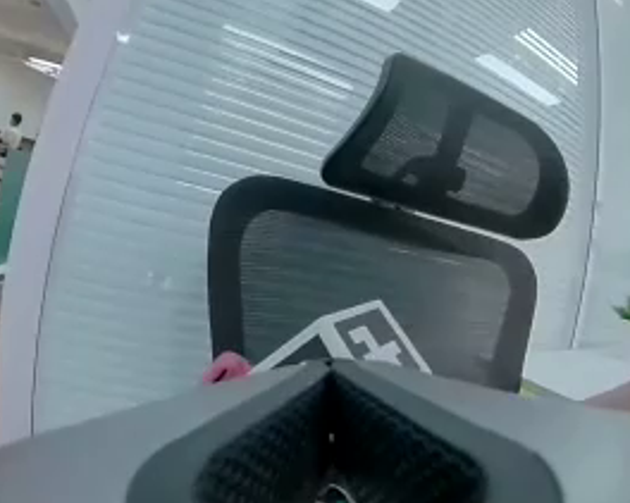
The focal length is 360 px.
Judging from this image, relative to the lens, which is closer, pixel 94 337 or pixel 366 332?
pixel 366 332

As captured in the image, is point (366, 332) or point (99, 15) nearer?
point (366, 332)

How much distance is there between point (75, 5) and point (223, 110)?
8.659ft

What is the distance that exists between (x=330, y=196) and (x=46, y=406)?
0.47 meters

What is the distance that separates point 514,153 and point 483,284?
21.7cm

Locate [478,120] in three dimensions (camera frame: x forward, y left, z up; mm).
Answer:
(420, -215, 166)

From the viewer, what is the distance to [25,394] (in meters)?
0.40

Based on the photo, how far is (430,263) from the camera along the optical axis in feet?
1.66

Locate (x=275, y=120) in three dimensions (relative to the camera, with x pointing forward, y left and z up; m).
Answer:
(0.487, 0.058, 0.186)

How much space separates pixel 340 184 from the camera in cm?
37.4

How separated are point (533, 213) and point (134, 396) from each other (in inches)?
23.60

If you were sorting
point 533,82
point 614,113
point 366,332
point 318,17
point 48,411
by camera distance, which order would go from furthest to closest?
point 614,113 → point 533,82 → point 318,17 → point 48,411 → point 366,332

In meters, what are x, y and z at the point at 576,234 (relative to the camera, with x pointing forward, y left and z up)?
(0.763, -0.633, 0.017)

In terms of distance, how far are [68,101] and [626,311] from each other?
118.9 centimetres

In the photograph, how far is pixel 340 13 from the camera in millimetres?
498

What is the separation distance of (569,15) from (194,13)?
96.1 centimetres

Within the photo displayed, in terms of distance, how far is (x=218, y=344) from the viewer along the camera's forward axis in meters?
0.36

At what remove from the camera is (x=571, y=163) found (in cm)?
73.7

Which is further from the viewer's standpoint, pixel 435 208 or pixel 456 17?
pixel 456 17

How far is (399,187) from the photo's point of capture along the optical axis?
1.370 ft

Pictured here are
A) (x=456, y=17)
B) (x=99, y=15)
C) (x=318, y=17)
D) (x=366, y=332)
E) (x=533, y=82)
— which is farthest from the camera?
(x=533, y=82)

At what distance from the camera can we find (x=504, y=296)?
1.861 feet

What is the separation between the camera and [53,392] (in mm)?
420
